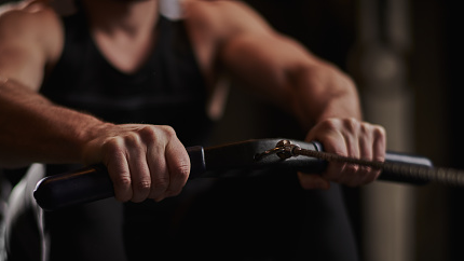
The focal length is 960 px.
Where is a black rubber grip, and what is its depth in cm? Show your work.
Position in the image: (202, 165)
Edges: (33, 191), (425, 159)
Span in pixels = √((425 − 33)² + (191 − 159)²) = 393 px
Actual span ≈ 47.0 cm
Depth = focal length × actual span / span in pixels = 960 × 47.0 / 393 = 114.8 cm
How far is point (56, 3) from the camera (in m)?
1.698
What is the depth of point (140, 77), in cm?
170.9
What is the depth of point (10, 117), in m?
1.320
